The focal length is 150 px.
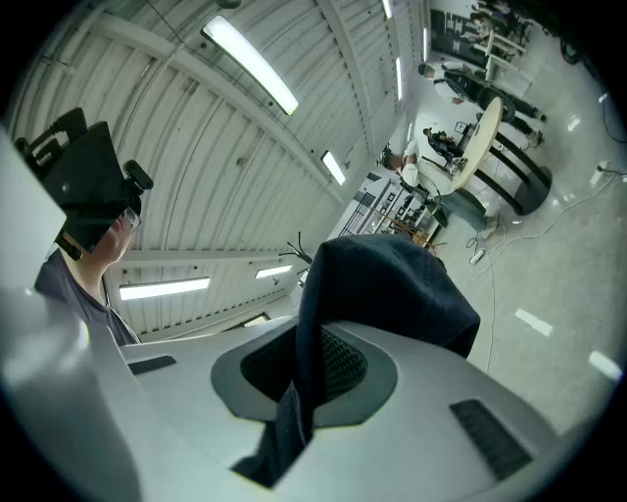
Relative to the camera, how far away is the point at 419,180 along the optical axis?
1427 millimetres

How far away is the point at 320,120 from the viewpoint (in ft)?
6.715

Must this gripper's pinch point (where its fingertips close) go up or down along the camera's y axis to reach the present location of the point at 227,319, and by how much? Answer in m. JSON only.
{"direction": "down", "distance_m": 1.755}

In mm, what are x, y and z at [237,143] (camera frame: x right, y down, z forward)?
(-867, -1226, 1432)

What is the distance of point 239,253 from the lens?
2.489m

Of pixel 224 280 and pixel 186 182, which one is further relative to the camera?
pixel 224 280

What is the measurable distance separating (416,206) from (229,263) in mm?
4855

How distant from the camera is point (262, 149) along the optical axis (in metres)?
1.717

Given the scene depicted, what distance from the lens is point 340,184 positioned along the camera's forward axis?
10.461ft

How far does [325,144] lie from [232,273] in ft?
10.269

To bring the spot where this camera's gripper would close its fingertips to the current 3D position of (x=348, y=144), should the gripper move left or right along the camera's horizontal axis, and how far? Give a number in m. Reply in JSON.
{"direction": "right", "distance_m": 0.882}

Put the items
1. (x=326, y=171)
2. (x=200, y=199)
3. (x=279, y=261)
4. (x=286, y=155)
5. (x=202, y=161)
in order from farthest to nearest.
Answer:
(x=279, y=261), (x=326, y=171), (x=286, y=155), (x=200, y=199), (x=202, y=161)

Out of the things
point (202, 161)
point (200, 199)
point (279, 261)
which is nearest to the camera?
point (202, 161)

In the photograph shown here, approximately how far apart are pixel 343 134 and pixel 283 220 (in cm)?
226.7

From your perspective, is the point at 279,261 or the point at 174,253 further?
the point at 279,261

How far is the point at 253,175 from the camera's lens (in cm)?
188.2

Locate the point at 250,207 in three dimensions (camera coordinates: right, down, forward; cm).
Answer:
(-95.4, -63.0, 218.9)

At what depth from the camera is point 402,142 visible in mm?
4461

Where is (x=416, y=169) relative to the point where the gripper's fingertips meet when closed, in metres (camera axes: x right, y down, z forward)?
(1.194, -0.933, 1.234)

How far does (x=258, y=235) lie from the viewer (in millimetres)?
2721

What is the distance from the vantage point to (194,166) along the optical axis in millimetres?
1225

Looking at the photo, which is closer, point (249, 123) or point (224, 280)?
point (249, 123)

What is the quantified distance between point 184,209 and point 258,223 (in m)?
1.247

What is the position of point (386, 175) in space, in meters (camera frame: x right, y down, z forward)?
(2.289, -2.173, 3.963)

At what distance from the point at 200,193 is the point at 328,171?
2.646 m

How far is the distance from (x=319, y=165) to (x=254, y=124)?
5.444 feet

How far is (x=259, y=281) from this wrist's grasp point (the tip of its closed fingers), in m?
4.004
